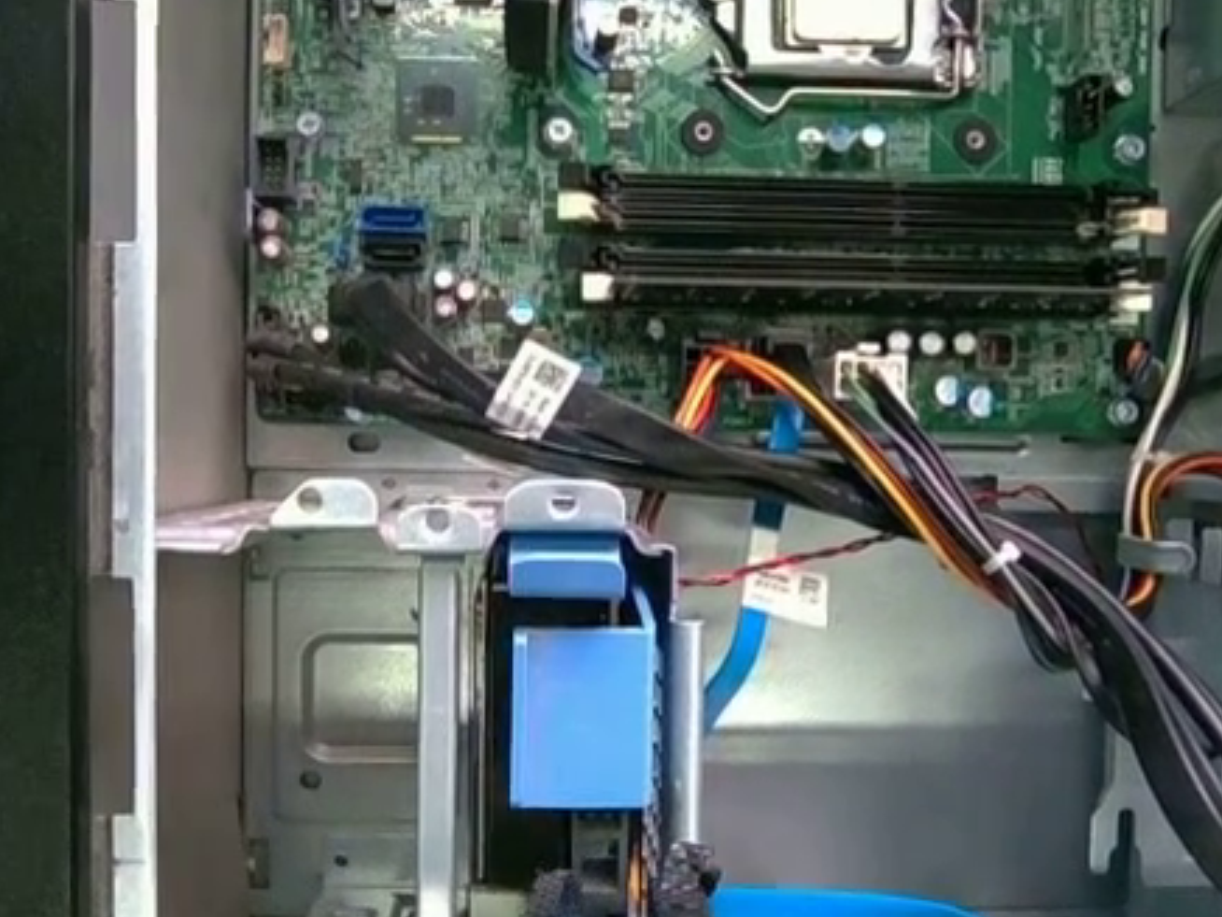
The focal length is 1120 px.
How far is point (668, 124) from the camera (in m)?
0.298
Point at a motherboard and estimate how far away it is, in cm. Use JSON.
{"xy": [648, 82], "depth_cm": 29.8}
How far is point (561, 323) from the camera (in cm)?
29.7
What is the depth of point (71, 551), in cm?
14.1
